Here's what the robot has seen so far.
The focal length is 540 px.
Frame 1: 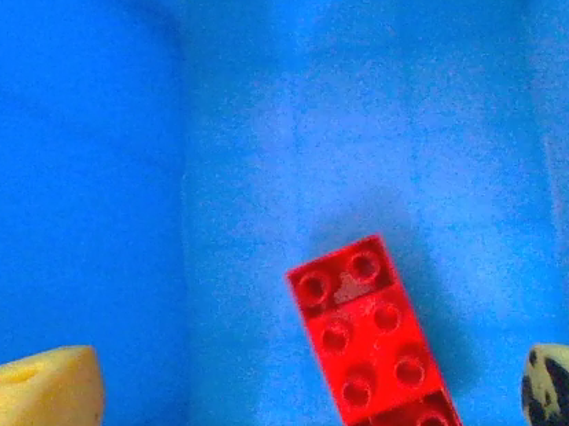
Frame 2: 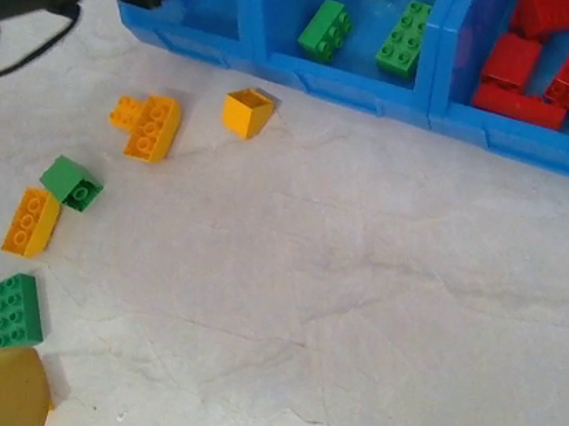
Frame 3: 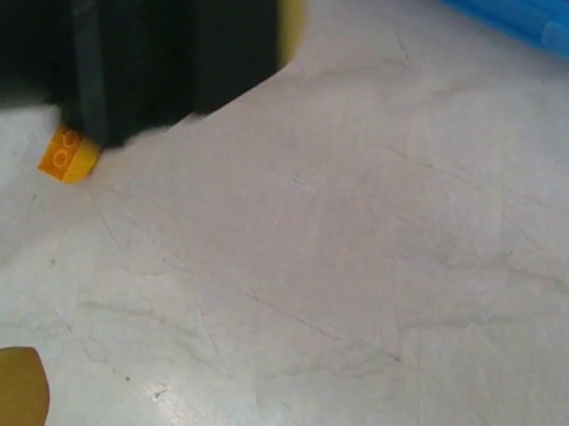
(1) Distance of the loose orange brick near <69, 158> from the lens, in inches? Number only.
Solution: 16.1
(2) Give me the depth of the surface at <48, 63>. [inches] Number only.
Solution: 5.7
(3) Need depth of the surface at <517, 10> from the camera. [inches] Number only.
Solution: 11.1
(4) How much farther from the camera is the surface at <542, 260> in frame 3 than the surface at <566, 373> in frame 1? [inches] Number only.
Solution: 8.5
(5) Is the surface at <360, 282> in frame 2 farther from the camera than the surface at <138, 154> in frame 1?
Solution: Yes.
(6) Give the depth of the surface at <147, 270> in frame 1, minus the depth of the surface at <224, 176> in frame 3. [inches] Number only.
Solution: -8.4
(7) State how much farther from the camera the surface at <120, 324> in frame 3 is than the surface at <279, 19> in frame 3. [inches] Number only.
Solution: 8.2
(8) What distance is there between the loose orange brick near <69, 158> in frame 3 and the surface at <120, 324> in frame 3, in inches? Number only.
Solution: 5.1
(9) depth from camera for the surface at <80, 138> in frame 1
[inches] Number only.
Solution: 5.4
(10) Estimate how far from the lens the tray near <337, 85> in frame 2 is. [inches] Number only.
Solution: 16.6
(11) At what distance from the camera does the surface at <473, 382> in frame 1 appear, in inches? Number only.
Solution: 6.7
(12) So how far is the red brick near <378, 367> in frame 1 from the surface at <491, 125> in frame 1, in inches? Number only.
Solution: 3.4
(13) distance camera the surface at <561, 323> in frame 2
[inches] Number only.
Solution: 14.5
